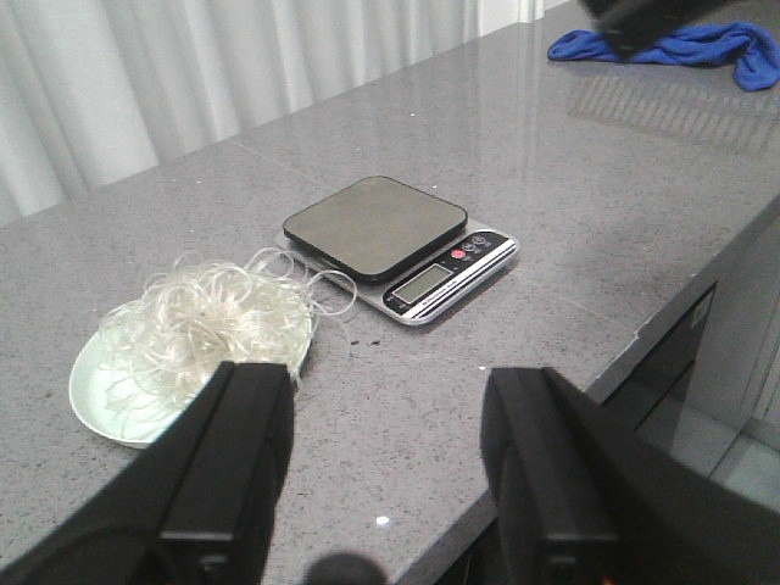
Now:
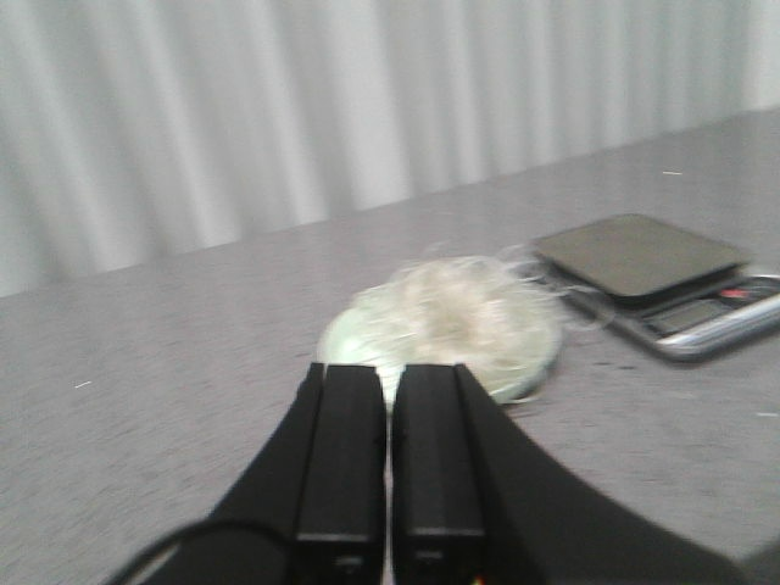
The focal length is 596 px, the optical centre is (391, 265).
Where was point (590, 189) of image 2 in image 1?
[341, 139]
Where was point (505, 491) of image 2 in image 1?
on the gripper
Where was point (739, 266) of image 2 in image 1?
[464, 223]
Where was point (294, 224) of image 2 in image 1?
[18, 216]
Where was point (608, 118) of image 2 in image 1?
[352, 58]
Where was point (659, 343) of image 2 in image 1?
[399, 316]
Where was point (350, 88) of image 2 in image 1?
[58, 52]
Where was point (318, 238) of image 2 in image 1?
[55, 230]
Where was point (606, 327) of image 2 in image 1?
[359, 301]
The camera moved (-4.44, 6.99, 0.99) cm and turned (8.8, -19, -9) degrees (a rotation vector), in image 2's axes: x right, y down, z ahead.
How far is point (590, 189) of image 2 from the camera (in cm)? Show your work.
Same point in image 1: (341, 139)
Lens distortion: small
Corrected for the turn = (341, 139) rotated by (-8.8, 19, 9) degrees = (554, 240)
Shift in y = 240 - 189 = 51 px
Pixels from centre = 240 - 265 = -25 px
Depth = (focal length * move down - pixels from centre * move ahead) / shift = (596 * 6.99 - (-25) * 0.99) / 51 = (4166.04 - (-24.75)) / 51 = 4190.79 / 51 = 82.2 cm
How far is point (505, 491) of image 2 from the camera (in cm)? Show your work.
Same point in image 1: it moves with the camera, so can't triangulate
Depth: about 7.4 cm
